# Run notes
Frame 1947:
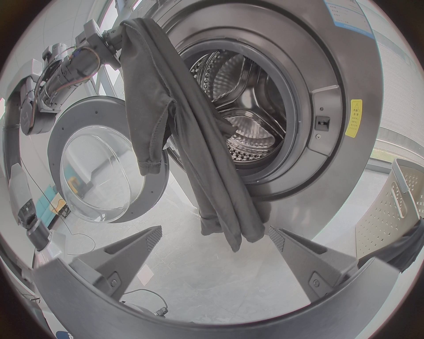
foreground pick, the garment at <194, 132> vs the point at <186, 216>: the garment at <194, 132>
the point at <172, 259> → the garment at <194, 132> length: 57.8 cm
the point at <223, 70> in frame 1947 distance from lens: 37.4 cm
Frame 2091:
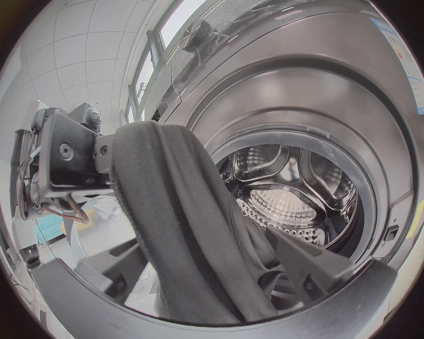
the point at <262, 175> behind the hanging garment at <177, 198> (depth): 36.2 cm
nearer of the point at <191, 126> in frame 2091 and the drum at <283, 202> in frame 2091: the point at <191, 126> in frame 2091
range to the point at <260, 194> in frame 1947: 28.4 cm
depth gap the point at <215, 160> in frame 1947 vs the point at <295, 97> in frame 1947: 8.7 cm
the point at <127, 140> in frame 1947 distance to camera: 27.8 cm
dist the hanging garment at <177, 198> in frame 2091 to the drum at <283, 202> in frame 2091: 48.2 cm
